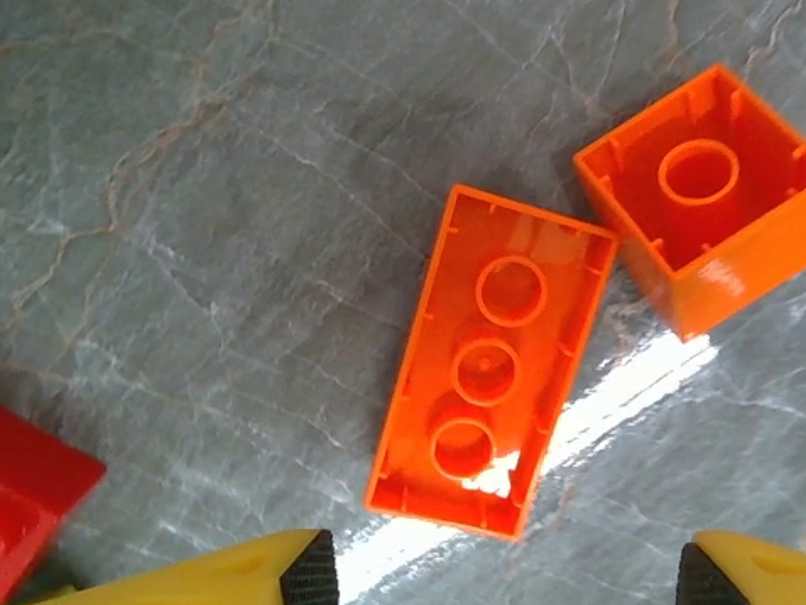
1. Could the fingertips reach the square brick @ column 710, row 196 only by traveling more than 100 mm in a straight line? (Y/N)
N
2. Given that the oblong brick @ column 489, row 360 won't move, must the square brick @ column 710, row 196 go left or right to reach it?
left
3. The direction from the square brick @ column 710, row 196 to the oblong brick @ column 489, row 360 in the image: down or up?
down
